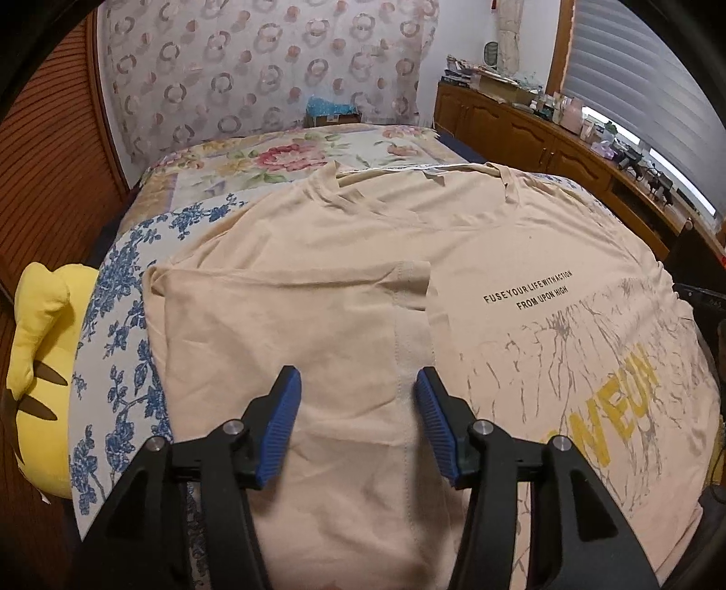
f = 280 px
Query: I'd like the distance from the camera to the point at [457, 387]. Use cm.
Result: 13 centimeters
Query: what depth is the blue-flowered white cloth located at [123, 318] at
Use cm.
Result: 14 centimeters
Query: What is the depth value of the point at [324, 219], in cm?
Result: 20 centimeters
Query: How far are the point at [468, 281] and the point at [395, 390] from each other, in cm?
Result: 9 centimeters
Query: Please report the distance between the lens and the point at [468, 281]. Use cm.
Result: 18 centimeters
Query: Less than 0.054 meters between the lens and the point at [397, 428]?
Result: no
